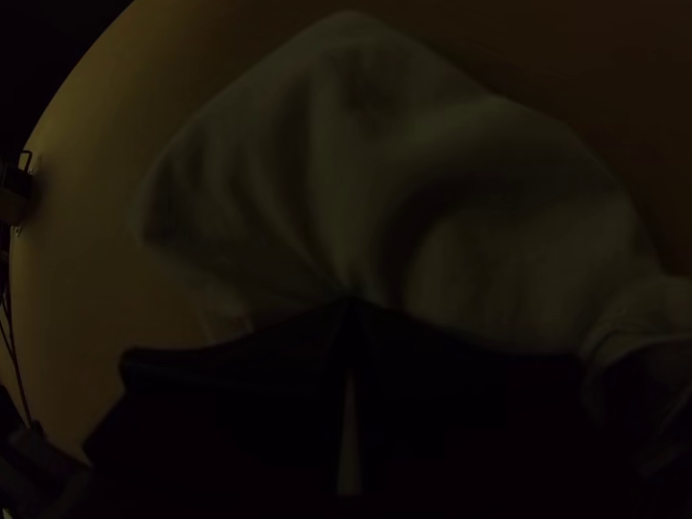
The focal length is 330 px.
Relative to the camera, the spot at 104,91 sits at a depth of 26.1 cm.
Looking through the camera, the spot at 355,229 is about 11.9 cm away.
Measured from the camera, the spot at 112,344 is 16.8 cm away.
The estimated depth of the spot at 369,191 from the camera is 12.0 cm.
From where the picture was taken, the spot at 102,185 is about 20.8 cm away.
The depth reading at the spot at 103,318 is 17.6 cm.
